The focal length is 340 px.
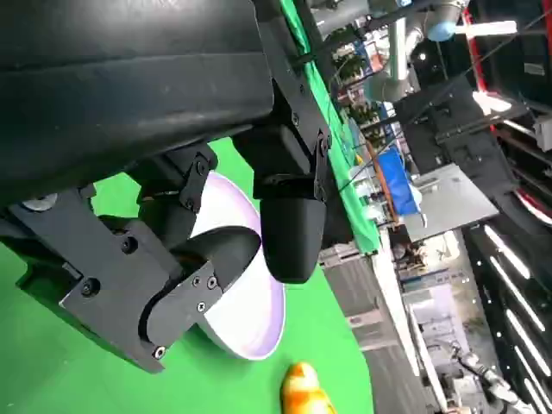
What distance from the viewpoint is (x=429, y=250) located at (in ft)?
20.044

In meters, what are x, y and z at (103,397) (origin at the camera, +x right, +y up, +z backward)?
(-0.103, -0.111, -0.196)

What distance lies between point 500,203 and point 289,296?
6718 mm

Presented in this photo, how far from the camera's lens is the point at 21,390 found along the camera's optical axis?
16.1 cm

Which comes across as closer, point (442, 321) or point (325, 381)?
point (325, 381)

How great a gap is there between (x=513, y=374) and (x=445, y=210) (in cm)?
576.3

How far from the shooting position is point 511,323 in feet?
18.112

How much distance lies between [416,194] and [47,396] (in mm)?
1173

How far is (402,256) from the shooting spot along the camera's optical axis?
20.115 ft

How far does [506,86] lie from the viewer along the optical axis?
5.749m

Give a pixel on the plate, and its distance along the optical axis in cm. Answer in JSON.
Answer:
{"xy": [254, 323], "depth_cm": 36.5}

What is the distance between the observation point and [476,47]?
5949 millimetres

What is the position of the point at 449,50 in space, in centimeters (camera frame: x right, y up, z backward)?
(302.1, 283.4, -601.0)

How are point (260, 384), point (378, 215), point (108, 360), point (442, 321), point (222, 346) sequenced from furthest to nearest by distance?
point (442, 321) → point (378, 215) → point (260, 384) → point (222, 346) → point (108, 360)

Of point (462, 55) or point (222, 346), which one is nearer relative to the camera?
point (222, 346)

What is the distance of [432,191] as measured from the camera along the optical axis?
1.622 metres

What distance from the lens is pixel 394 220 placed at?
125.2 centimetres

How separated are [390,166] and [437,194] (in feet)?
1.753
